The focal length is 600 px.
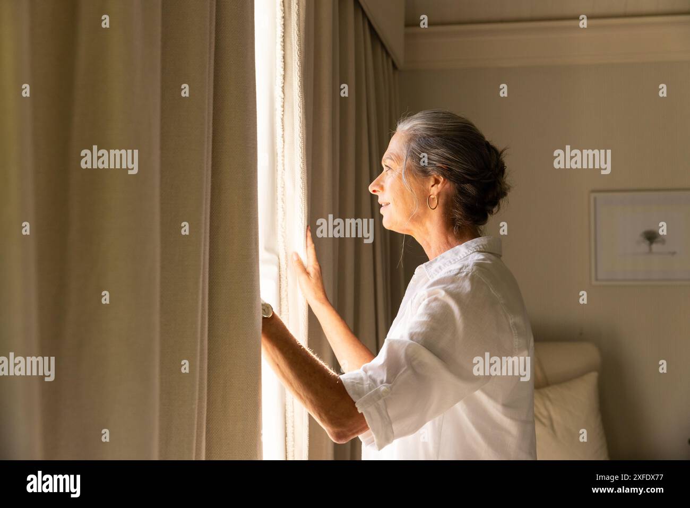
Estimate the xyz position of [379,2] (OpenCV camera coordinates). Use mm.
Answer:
(138, -1009, 2424)

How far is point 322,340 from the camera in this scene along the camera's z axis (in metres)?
1.77

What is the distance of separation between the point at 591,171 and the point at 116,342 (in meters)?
2.83

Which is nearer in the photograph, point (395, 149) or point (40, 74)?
point (40, 74)

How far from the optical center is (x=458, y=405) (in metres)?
1.12

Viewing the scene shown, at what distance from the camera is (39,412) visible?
70cm

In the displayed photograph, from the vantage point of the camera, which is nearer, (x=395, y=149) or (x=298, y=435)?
(x=395, y=149)

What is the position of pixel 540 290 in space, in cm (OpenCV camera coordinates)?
(100, 18, 307)

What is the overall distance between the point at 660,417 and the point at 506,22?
211 centimetres

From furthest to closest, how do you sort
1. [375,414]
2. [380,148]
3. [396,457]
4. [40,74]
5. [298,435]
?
1. [380,148]
2. [298,435]
3. [396,457]
4. [375,414]
5. [40,74]

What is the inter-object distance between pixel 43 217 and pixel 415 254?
251cm

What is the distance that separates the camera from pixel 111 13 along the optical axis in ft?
2.57

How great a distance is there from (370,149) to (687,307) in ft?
5.91

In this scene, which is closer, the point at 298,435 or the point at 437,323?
the point at 437,323

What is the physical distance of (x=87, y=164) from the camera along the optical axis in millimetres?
765

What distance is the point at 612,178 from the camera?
3.05m

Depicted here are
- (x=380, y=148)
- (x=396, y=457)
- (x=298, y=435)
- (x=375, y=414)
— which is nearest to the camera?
(x=375, y=414)

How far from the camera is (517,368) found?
109cm

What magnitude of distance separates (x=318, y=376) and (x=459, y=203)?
1.65ft

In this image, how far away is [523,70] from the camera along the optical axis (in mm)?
3102

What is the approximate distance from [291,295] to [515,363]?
2.27ft

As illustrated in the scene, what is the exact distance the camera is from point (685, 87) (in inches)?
118

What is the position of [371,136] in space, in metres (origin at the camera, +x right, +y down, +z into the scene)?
(0.11, -0.47, 2.42)
